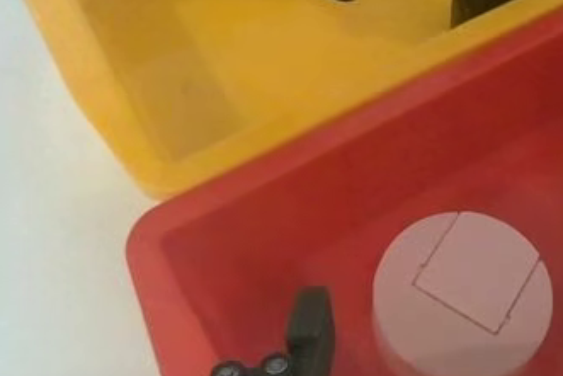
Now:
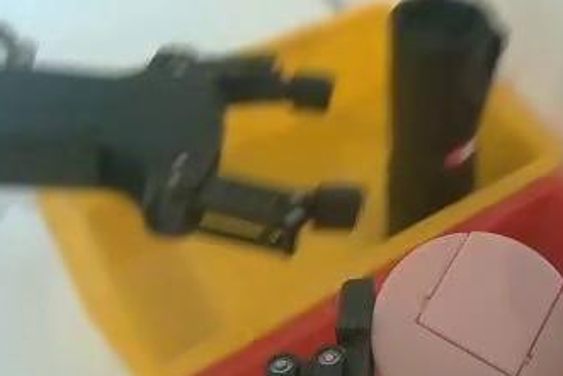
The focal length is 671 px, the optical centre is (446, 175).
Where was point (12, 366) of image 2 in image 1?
out of view
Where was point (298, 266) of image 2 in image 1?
[340, 68]
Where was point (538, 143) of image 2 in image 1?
out of view
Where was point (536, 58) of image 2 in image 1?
out of view
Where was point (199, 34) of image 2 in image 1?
out of view
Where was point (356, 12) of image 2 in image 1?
out of view
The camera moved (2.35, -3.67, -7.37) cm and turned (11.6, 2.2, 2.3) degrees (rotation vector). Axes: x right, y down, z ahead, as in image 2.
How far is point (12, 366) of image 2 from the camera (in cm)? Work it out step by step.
Match in image 1: out of view, so can't triangulate
Estimated depth ≈ 34.1 cm
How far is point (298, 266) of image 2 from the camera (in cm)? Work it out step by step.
Match in image 1: (340, 68)
Lens distortion: small
Without the rotation = (340, 68) rotated by (-11.6, -2.2, -2.3) degrees = (313, 209)
Disparity in y = 209 - 266 = -57 px
Pixels from centre = 209 - 175 = 34 px
Depth = (focal length · move down - pixels from centre · move ahead) / disparity = (671 · (-3.67) - 34 · (-7.37)) / (-57) = (-2462.57 - (-250.58)) / (-57) = -2211.99 / (-57) = 38.8 cm
